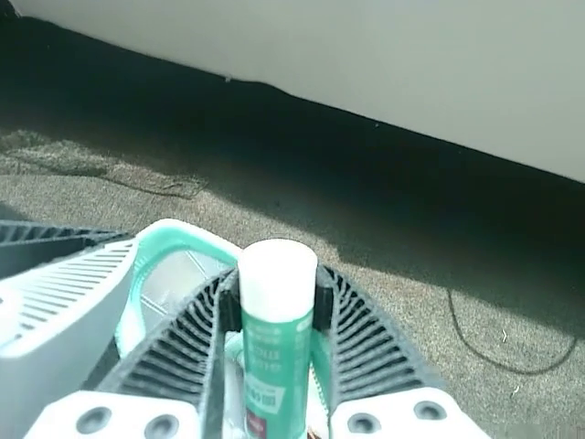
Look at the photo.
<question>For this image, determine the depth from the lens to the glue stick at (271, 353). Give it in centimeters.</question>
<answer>11.5 centimeters or so.</answer>
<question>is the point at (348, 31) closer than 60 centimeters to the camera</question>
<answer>yep</answer>
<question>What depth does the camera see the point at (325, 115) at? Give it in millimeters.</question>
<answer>It's about 436 millimeters away.</answer>
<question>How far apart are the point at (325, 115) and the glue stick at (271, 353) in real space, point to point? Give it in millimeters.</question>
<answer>roughly 353 millimeters</answer>
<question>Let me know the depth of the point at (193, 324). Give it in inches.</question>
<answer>That's 4.2 inches.</answer>
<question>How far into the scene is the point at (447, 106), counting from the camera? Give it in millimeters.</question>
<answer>Somewhere near 362 millimeters.</answer>
